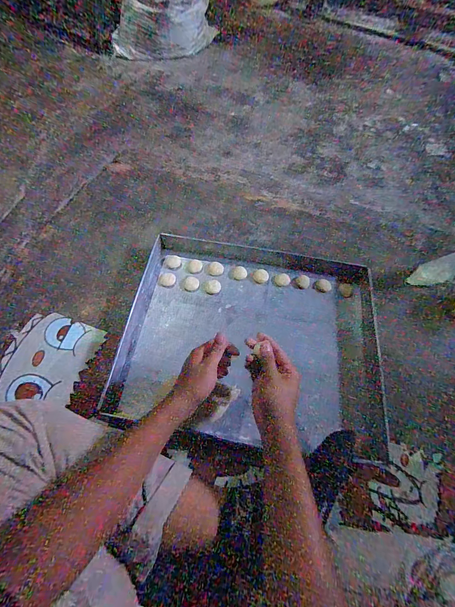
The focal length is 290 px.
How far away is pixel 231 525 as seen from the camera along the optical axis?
41.8cm

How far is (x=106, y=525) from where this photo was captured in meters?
0.392

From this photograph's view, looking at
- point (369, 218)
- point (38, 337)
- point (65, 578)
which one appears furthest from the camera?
point (369, 218)

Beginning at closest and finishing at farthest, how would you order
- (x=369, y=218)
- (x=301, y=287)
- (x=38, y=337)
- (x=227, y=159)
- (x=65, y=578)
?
(x=65, y=578), (x=38, y=337), (x=301, y=287), (x=369, y=218), (x=227, y=159)

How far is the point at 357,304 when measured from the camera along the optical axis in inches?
26.51

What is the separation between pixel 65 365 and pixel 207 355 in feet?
1.041

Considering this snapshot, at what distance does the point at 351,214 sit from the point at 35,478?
874mm

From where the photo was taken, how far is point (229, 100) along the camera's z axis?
1.050m

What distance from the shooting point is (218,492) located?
440 mm

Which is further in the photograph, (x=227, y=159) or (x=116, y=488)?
(x=227, y=159)

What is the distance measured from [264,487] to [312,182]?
32.06 inches

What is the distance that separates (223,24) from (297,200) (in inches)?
31.84

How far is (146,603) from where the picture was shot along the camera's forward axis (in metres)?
0.366

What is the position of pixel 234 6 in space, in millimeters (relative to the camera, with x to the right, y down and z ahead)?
(29, -1081, 1029)

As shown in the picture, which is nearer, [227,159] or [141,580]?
[141,580]

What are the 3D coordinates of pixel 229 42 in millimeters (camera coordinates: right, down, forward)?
(12, -998, 1088)

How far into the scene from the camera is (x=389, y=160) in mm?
936

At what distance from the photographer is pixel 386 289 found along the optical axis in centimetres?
65.8

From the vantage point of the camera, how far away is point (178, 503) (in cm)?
42.5

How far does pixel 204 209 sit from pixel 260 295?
1.002 ft

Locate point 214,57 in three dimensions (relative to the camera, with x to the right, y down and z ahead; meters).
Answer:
(-0.045, -0.941, 1.089)

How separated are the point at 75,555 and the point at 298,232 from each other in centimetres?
75.4

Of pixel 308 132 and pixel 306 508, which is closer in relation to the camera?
pixel 306 508
